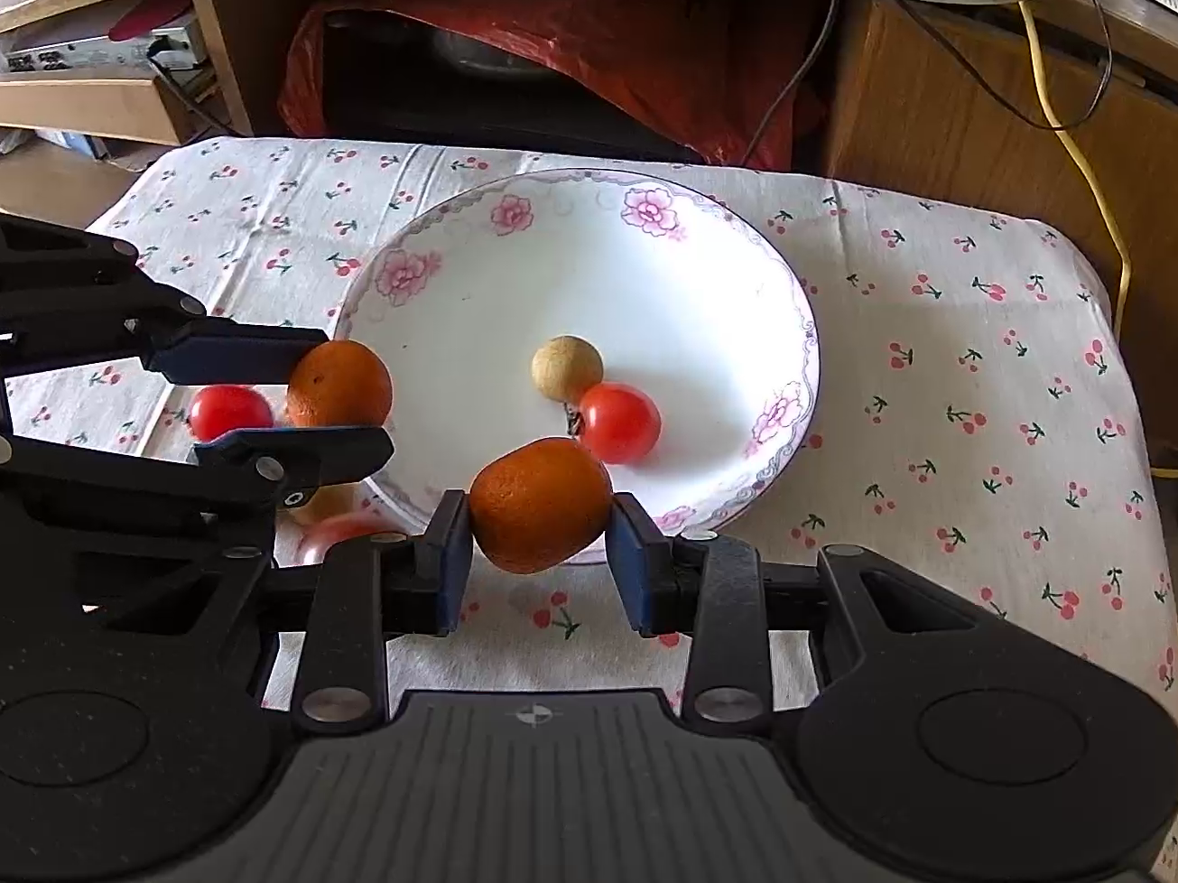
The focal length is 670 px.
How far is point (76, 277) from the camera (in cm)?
14.1
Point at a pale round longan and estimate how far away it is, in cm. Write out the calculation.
Pixel: (567, 369)
Endpoints: (540, 394), (591, 344)
Span in pixels = sqrt((591 - 540)^2 + (394 - 344)^2) = 71 px
Actual span: about 2.6 cm
Depth = focal length * actual span / span in pixels = 670 * 2.6 / 71 = 24.5 cm
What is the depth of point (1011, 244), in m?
0.27
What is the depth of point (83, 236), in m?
0.15
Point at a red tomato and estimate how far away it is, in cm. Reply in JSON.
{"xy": [618, 423], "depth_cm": 21.7}
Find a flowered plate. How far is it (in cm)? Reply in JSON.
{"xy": [716, 243], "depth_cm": 27.0}
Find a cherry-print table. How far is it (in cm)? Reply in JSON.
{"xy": [987, 342], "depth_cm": 24.8}
